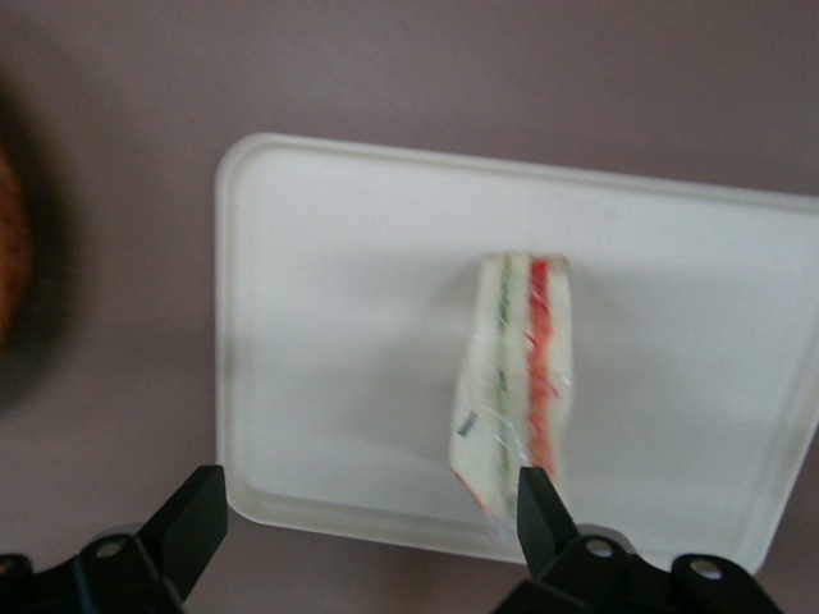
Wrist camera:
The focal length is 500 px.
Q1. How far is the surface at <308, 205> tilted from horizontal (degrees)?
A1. 0°

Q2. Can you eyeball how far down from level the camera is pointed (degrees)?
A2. 74°

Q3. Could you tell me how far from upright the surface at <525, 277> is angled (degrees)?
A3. 17°

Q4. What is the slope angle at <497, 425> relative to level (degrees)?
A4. 12°

